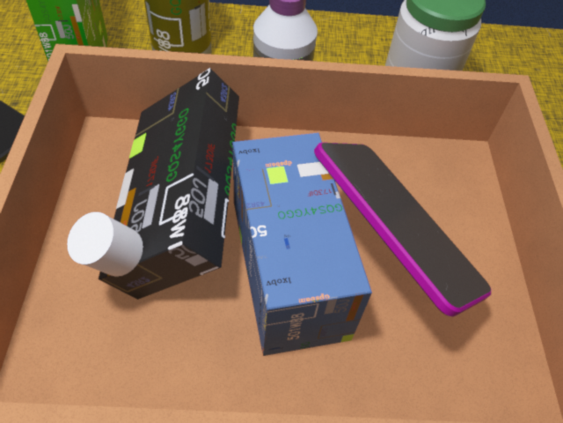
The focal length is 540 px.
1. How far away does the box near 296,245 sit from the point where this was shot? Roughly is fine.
approx. 342 millimetres
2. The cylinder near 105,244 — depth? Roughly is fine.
approx. 323 millimetres
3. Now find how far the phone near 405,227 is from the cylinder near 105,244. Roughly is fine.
approx. 194 millimetres
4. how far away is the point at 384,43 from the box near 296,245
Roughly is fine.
approx. 345 millimetres
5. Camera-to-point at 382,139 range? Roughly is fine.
approx. 506 millimetres
